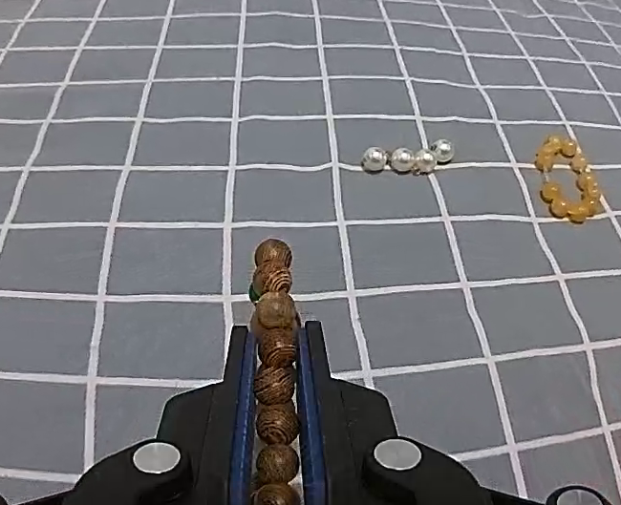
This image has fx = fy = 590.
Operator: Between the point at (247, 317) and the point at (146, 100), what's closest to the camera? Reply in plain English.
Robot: The point at (247, 317) and the point at (146, 100) differ in depth, and the closer of them is the point at (247, 317).
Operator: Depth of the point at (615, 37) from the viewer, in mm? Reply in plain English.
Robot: The point at (615, 37) lies at roughly 423 mm from the camera.
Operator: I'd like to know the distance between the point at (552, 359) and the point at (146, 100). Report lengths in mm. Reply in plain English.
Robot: The distance from the point at (552, 359) to the point at (146, 100) is 239 mm.
